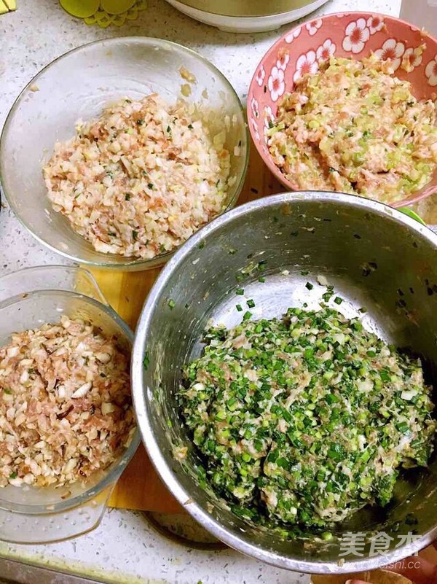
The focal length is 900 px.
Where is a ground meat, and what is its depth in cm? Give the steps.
Pixel: (140, 177)
Edge pixels: (49, 196), (229, 158)
Apparent size = √((229 - 49)² + (196 - 158)²) = 184 px
True size ≈ 17.4 cm
Depth = focal length × true size / apparent size = 900 × 17.4 / 184 = 85.1 cm
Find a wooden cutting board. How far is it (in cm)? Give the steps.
Pixel: (128, 308)
Edge pixels: (119, 507), (253, 148)
Apparent size = √((253 - 119)² + (507 - 148)²) = 383 px
True size ≈ 37.1 cm
Depth = focal length × true size / apparent size = 900 × 37.1 / 383 = 87.2 cm
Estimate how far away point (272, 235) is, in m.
0.816
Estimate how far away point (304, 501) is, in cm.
76.1
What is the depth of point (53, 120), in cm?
90.1
